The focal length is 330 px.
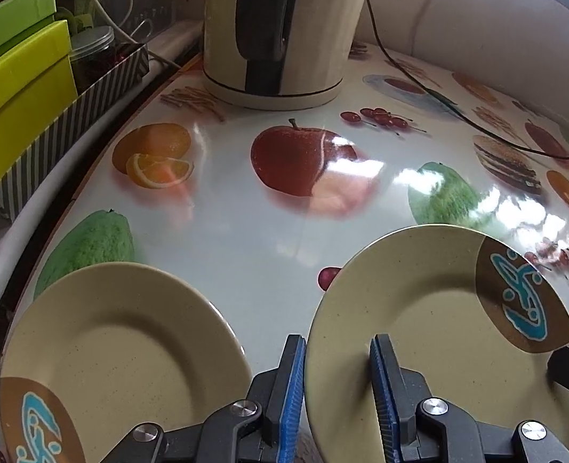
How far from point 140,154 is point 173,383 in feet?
0.56

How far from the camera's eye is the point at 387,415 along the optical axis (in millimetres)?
70

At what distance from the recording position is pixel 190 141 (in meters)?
0.25

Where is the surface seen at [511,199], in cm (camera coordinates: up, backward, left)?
(3.4, -25.3, -21.0)

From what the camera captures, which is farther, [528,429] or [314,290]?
[314,290]

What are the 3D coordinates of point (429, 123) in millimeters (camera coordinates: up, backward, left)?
(115, -303, -146)

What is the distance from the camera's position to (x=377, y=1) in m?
0.37

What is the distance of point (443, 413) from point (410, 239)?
0.290ft

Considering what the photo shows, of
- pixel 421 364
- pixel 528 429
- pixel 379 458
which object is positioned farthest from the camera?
pixel 421 364

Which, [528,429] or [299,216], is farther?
[299,216]

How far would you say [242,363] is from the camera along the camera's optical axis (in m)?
0.14

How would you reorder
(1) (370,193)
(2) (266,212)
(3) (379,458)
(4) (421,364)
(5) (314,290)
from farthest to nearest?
(1) (370,193), (2) (266,212), (5) (314,290), (4) (421,364), (3) (379,458)

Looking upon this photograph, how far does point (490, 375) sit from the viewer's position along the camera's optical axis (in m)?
0.12

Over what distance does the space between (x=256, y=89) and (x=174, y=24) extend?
11.43 inches

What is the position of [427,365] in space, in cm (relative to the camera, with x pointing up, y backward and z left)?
(-5.6, -11.9, -5.9)

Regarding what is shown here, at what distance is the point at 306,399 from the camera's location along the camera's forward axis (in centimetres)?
10.0

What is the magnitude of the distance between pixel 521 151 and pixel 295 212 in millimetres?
307

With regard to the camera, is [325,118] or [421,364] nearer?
[421,364]

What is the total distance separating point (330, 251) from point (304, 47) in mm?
167

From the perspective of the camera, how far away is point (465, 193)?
9.71 inches

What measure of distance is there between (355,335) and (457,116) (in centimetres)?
32.4

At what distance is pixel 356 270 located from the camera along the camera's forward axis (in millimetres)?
130

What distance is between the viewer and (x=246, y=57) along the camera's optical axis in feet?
0.65
